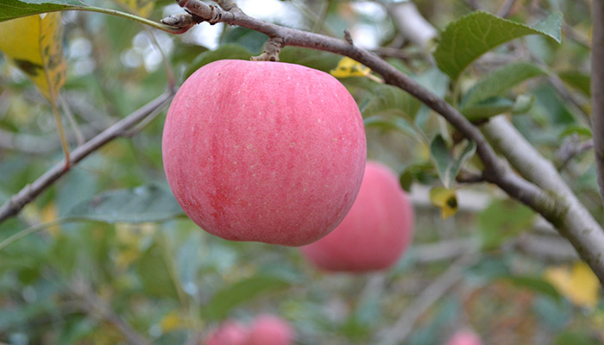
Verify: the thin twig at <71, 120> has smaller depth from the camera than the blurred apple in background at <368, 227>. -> yes
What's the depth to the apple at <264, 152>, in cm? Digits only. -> 26.3
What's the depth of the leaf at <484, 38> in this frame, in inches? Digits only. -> 11.9
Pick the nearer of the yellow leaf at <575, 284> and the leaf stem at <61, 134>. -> leaf stem
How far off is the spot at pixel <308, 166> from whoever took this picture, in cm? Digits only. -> 26.6
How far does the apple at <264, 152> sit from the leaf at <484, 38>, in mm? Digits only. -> 111
